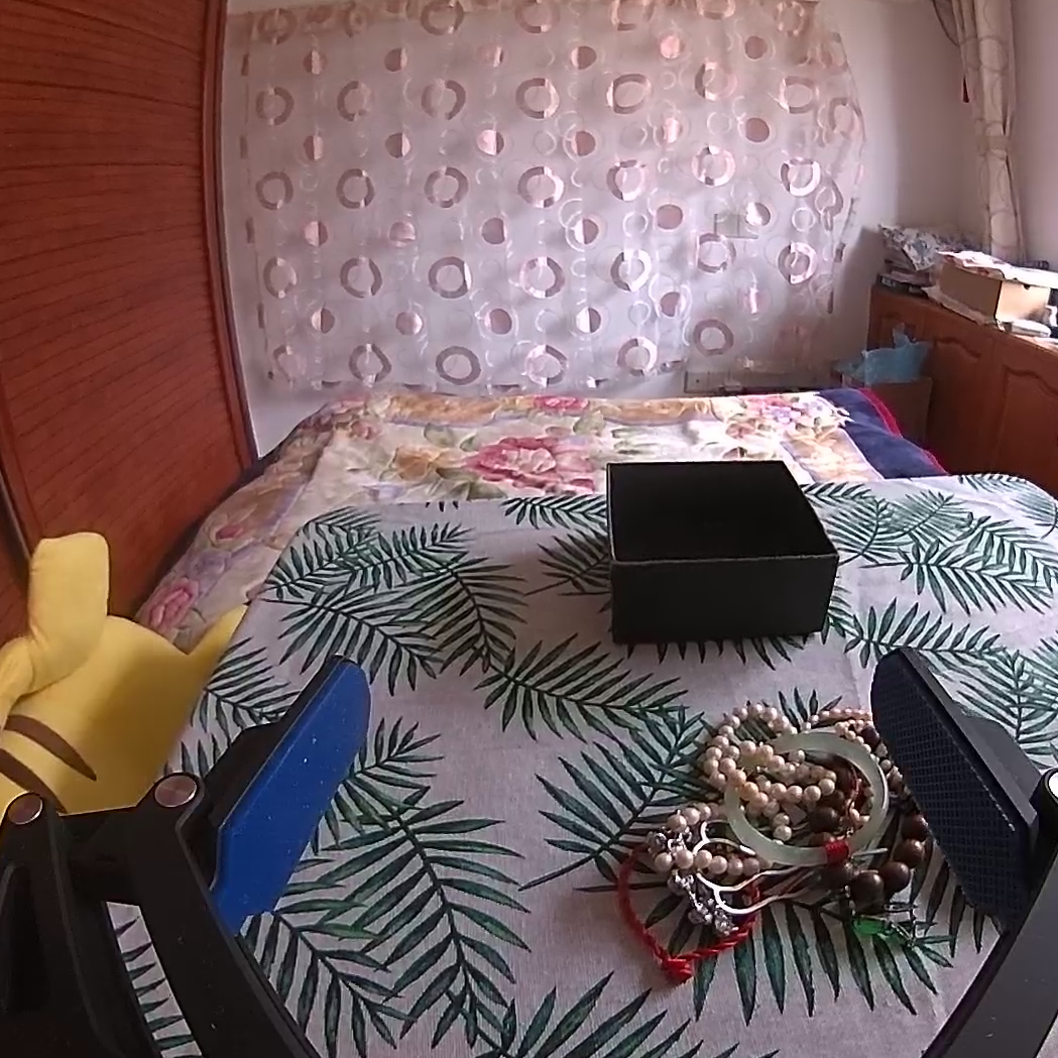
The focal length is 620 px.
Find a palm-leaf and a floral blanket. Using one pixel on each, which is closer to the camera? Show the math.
Palm-leaf: pixel (568, 690), depth ≈ 31.9 cm
Floral blanket: pixel (388, 445), depth ≈ 129.5 cm
Comparison: 31.9 < 129.5
Answer: palm-leaf
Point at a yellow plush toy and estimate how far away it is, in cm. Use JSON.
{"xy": [114, 677], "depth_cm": 42.4}
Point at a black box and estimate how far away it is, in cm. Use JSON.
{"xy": [752, 572], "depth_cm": 33.0}
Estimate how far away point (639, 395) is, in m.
2.33
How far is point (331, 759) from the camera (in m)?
0.09
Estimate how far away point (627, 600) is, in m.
0.34
